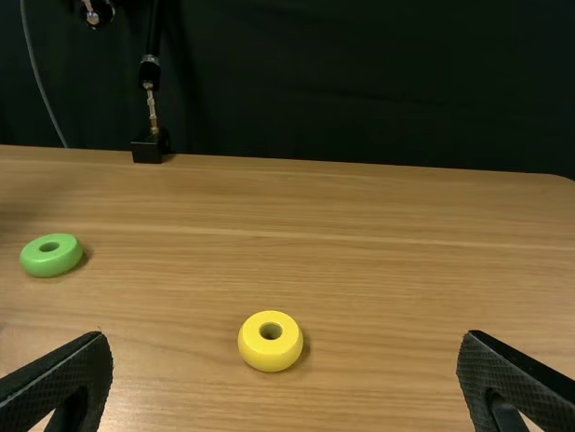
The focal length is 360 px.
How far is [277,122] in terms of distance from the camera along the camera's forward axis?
0.692 metres

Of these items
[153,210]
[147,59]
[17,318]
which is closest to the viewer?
[17,318]

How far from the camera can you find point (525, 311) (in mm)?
333

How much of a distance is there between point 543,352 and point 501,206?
10.59 inches

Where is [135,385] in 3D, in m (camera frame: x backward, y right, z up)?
(-0.247, -0.106, -0.119)

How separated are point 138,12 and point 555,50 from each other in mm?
695

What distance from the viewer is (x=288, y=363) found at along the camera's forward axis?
10.18 inches

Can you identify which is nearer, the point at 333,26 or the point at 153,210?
the point at 153,210

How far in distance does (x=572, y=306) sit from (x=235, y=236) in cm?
34.2

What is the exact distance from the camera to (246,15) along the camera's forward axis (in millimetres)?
608

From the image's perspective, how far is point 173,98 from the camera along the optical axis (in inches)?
26.87

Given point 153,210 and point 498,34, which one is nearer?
point 153,210

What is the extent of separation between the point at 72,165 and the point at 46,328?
0.350 meters

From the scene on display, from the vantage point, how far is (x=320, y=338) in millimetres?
293

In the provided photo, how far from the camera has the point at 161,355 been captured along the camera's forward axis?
10.65 inches

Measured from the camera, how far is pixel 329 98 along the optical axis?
0.664 m

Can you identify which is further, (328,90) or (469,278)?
(328,90)

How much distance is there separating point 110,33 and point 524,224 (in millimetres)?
706

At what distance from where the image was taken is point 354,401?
247mm

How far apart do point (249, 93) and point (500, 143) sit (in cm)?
47.8

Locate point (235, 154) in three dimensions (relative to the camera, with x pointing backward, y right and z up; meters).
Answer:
(-0.731, -0.105, 0.125)

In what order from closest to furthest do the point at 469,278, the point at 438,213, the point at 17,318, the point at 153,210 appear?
the point at 17,318
the point at 469,278
the point at 153,210
the point at 438,213

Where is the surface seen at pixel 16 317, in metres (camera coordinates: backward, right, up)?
(-0.293, -0.226, -0.085)
